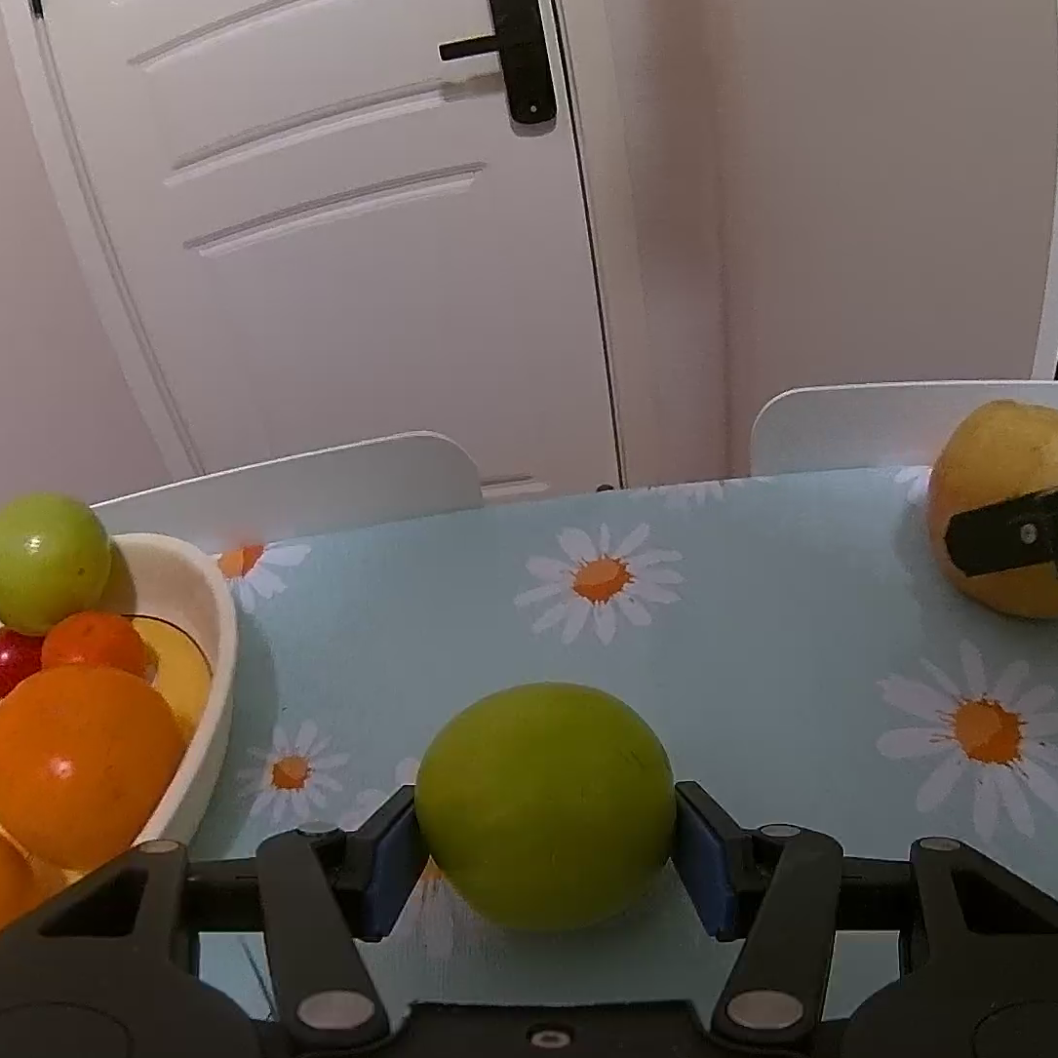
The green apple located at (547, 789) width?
Best guess: 46 millimetres.

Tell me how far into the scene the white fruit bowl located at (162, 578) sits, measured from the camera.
242 millimetres, roughly.

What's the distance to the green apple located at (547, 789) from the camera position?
Estimated at 121 millimetres.

